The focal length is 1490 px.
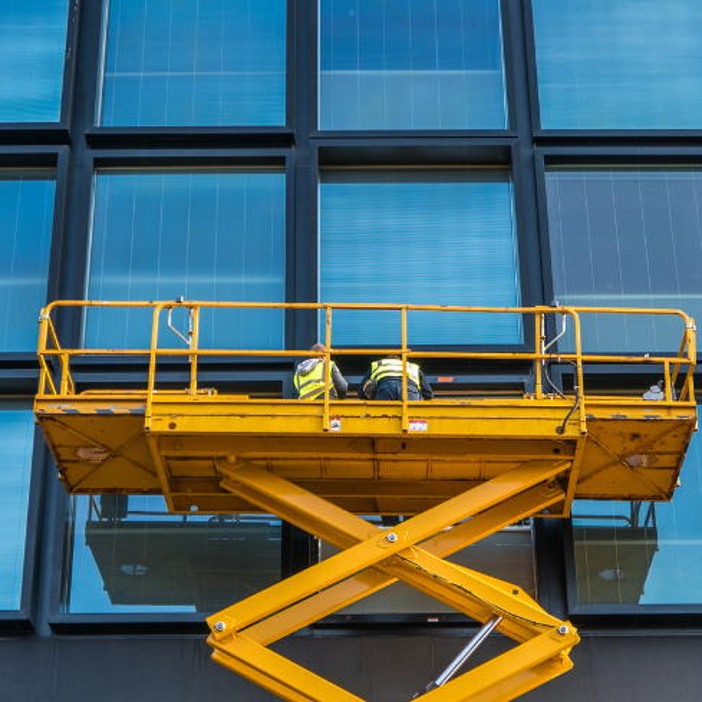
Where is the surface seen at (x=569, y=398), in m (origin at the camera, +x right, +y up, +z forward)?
(2.39, -0.52, 16.20)

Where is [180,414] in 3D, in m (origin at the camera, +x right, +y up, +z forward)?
(-1.81, -0.67, 15.80)

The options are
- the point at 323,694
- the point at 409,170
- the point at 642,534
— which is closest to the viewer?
the point at 323,694

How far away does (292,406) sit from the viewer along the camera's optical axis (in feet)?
52.0

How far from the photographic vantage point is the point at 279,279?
792 inches

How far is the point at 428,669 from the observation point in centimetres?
1702

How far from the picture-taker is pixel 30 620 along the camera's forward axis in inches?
682

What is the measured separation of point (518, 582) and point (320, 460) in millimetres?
3249

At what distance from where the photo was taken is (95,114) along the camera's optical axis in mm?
21478

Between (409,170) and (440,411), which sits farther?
(409,170)

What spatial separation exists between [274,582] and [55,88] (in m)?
8.25

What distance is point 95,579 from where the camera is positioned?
58.6 ft

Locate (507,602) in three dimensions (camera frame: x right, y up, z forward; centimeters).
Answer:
(167, -269, 1576)

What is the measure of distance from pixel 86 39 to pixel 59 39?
1.57ft

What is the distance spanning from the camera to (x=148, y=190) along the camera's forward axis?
823 inches

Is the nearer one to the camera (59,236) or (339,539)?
(339,539)

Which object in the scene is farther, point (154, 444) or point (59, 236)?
point (59, 236)

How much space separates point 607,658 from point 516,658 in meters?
2.05

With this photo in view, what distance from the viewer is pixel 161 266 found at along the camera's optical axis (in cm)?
2029

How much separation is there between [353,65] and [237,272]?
3.86m

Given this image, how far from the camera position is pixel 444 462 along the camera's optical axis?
16.5m

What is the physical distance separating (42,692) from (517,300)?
798cm

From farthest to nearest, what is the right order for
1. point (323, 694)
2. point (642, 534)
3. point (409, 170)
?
point (409, 170) > point (642, 534) > point (323, 694)
